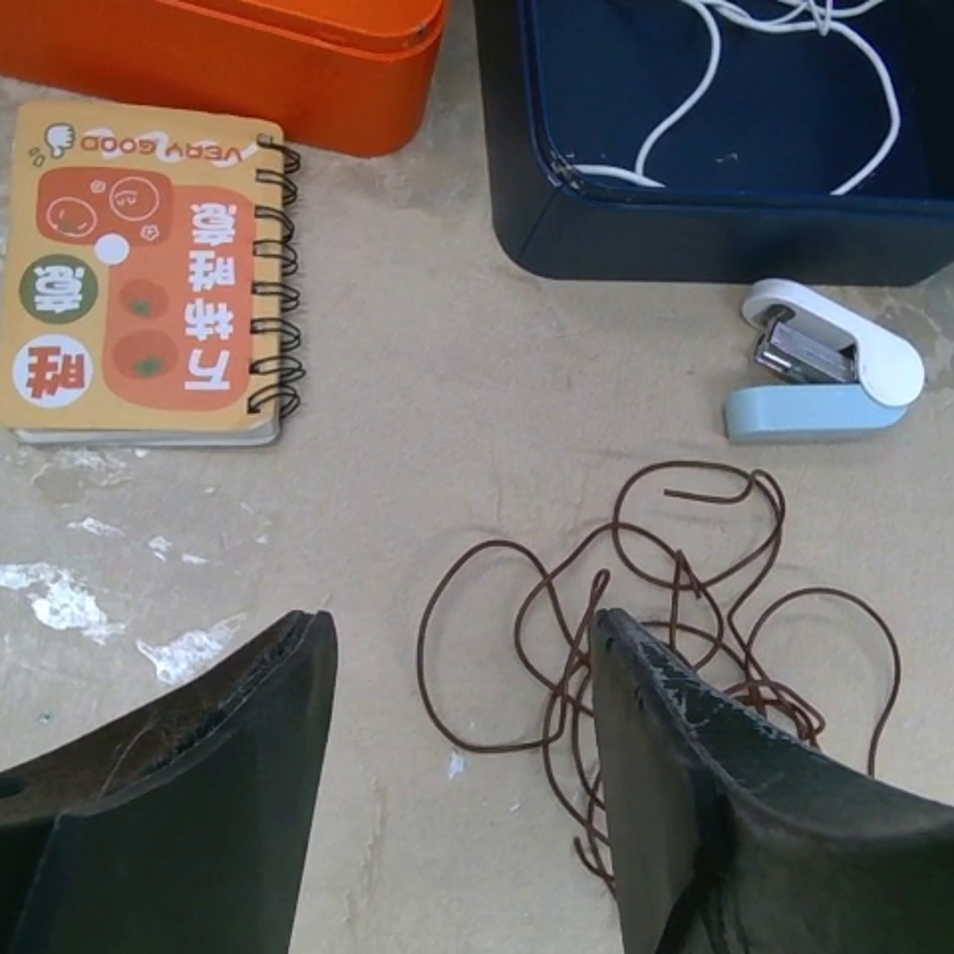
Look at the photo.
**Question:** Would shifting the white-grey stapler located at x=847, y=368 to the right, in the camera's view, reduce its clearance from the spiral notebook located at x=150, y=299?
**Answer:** no

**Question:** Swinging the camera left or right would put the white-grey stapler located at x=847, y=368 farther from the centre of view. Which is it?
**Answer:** left

